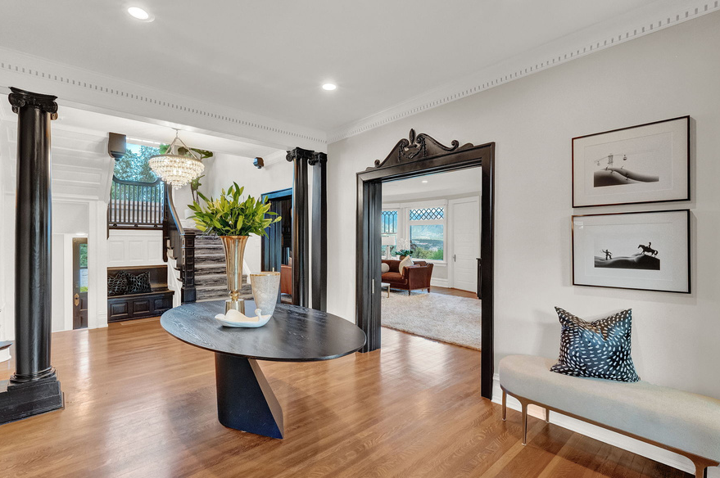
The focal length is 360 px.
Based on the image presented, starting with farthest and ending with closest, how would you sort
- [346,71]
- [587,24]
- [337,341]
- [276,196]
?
[276,196] > [346,71] > [587,24] > [337,341]

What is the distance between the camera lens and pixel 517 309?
2.84 meters

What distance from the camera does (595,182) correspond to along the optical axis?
8.07 ft

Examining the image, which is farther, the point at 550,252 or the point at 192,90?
the point at 192,90

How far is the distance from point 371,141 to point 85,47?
2651mm

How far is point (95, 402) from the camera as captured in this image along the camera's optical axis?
9.09ft

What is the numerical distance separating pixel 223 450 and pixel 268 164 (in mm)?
4801

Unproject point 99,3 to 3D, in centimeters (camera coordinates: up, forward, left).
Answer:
(137, 202, 152)

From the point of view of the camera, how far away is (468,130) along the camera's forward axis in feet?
10.4

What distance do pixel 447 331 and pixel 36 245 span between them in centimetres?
467

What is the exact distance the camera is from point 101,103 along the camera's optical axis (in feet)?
9.55

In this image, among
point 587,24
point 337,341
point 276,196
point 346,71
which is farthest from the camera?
point 276,196

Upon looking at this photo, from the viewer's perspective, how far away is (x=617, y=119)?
7.87 feet

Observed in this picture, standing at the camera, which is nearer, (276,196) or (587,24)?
(587,24)

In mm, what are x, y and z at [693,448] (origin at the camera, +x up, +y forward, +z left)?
(-1009, 1800, -1597)

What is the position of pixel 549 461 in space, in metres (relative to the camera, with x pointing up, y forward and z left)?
(-1.32, 2.19, -1.12)

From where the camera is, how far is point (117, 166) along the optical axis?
742 cm

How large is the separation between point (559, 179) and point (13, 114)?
206 inches

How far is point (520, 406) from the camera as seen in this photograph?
2.86 meters

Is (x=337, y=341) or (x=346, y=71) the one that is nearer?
(x=337, y=341)

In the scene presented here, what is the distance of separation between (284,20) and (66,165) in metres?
4.29

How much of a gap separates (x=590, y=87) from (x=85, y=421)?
4.21 meters

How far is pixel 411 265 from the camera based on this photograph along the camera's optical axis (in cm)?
856
